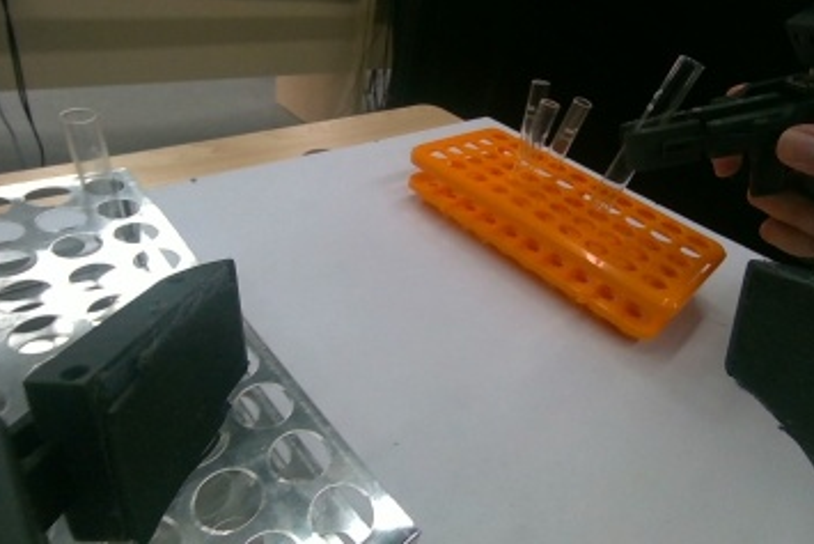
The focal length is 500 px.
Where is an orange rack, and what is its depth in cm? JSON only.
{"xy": [604, 246], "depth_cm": 35.6}
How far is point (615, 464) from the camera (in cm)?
26.9
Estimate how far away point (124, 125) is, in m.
1.85
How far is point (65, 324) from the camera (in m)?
0.18
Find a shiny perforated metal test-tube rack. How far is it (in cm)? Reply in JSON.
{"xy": [60, 244], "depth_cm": 21.1}
